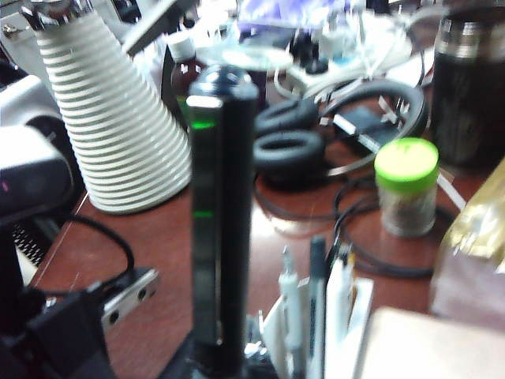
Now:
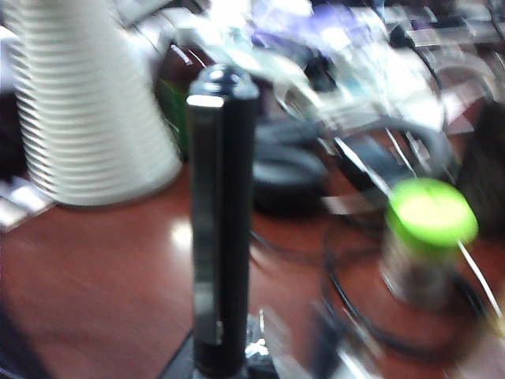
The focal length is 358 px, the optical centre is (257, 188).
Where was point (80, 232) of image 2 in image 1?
[131, 233]
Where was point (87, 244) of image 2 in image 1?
[140, 241]
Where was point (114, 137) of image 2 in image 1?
[140, 150]
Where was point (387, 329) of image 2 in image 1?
[390, 260]
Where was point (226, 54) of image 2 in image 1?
[216, 54]
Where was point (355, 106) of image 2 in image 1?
[340, 75]
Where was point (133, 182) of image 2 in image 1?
[164, 184]
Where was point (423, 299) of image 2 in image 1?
[416, 232]
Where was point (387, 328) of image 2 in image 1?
[389, 259]
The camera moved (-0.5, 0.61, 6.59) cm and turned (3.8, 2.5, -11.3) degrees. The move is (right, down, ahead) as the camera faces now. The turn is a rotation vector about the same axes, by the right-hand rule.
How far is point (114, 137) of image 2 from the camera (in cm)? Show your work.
Same point in image 1: (140, 150)
Lens distortion: small
Corrected for the turn = (140, 150) rotated by (-3.8, -2.5, 11.3) degrees = (131, 149)
Shift in x = 131 - 114 = 17 px
Pixels from centre = 131 - 257 = -126 px
Depth = (focal length * move right - pixels from centre * move ahead) / shift = (358 * (-0.5) - (-126) * 6.59) / 17 = (-179 - (-830.34)) / 17 = 651.34 / 17 = 38.3 cm
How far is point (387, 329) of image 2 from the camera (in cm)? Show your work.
Same point in image 1: (390, 260)
Lens distortion: small
Corrected for the turn = (390, 260) rotated by (-3.8, -2.5, 11.3) degrees = (356, 307)
Shift in x = 356 - 387 = -31 px
Pixels from centre = 356 - 257 = 99 px
Depth = (focal length * move right - pixels from centre * move ahead) / shift = (358 * (-0.5) - 99 * 6.59) / (-31) = (-179 - 652.41) / (-31) = -831.41 / (-31) = 26.8 cm
